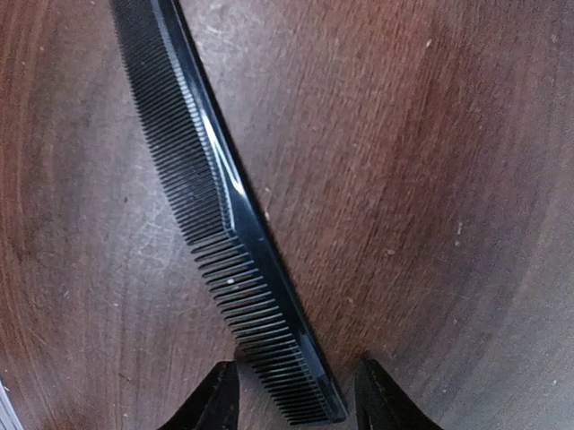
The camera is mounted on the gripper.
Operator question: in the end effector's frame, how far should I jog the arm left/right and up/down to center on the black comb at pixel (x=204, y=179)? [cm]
Left by 2.6 cm and up by 6.3 cm.

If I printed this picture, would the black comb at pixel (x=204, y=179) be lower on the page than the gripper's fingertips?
No.

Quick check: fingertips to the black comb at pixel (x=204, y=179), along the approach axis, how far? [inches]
About 0.6 in.

